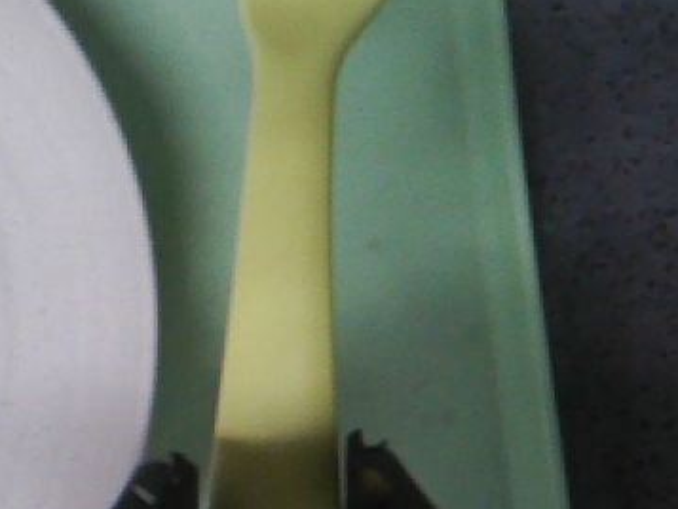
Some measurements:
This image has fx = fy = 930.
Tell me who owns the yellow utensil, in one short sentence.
I can't tell from the photo who owns the yellow utensil.
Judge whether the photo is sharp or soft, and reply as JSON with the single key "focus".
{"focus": "soft"}
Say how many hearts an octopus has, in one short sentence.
An octopus has three hearts.
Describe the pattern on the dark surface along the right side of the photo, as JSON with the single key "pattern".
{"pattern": "speckled"}
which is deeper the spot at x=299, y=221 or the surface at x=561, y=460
The surface at x=561, y=460.
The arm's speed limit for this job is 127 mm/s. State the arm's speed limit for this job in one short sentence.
The arm's speed limit for this job is 127 mm/s.
